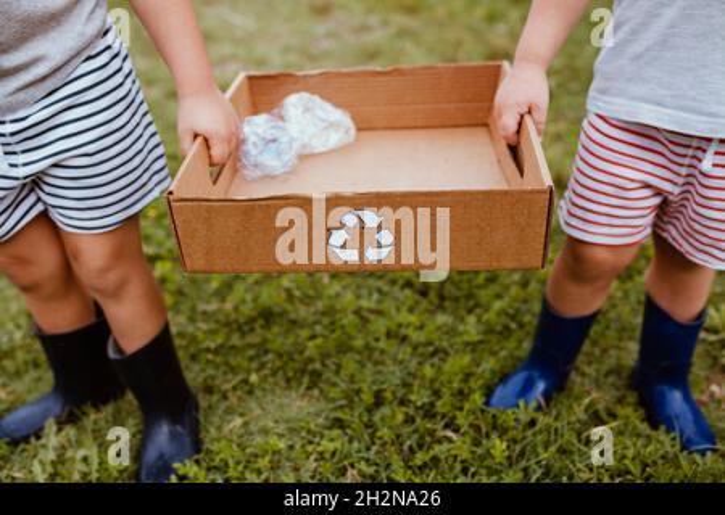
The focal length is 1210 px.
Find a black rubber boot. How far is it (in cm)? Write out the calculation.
Position in the image: (160, 406)
Opposite edges: (149, 343), (169, 478)
Size in pixels = √((169 - 149)² + (478 - 343)²) = 136 px
Real size ≈ 17.2 cm
Depth = focal length · real size / size in pixels = 1210 · 17.2 / 136 = 153.0 cm
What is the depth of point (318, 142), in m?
1.41
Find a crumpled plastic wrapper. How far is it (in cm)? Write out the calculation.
Position in the image: (292, 134)
Opposite edges: (240, 156), (347, 113)
Size in pixels = √((347 - 240)² + (156 - 113)²) = 115 px
Real size ≈ 13.3 cm
Depth = focal length · real size / size in pixels = 1210 · 13.3 / 115 = 139.9 cm
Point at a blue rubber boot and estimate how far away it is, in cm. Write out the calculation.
Position in the image: (671, 377)
Opposite edges: (648, 296), (687, 449)
Size in pixels = √((687 - 648)² + (449 - 296)²) = 158 px
Real size ≈ 20.0 cm
Depth = focal length · real size / size in pixels = 1210 · 20.0 / 158 = 153.2 cm
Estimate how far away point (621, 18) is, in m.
1.28
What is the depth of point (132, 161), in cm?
132.4
